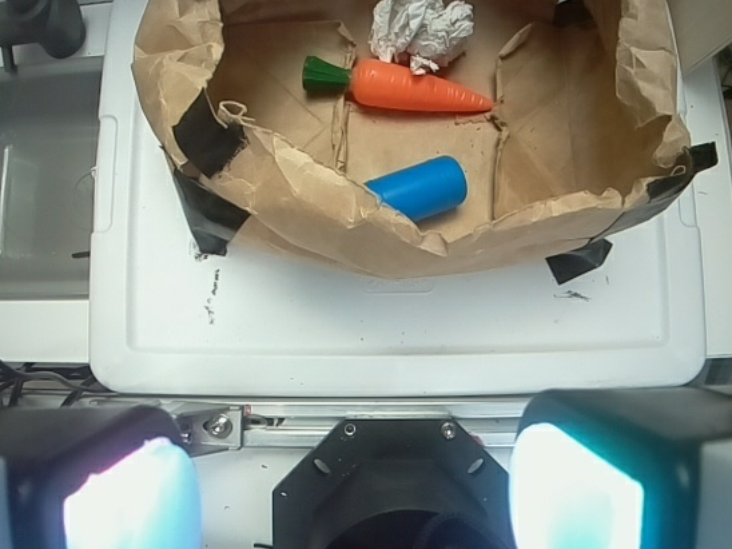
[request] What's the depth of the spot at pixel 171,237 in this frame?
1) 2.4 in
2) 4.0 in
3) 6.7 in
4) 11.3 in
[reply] 4
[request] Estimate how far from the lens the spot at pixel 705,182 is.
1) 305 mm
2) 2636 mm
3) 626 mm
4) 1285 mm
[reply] 1
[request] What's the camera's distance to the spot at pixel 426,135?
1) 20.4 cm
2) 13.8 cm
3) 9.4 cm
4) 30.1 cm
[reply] 4
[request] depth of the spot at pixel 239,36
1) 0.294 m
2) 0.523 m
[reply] 1
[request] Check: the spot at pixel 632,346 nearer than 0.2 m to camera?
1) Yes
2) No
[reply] 2
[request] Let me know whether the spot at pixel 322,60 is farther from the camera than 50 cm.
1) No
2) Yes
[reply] 1
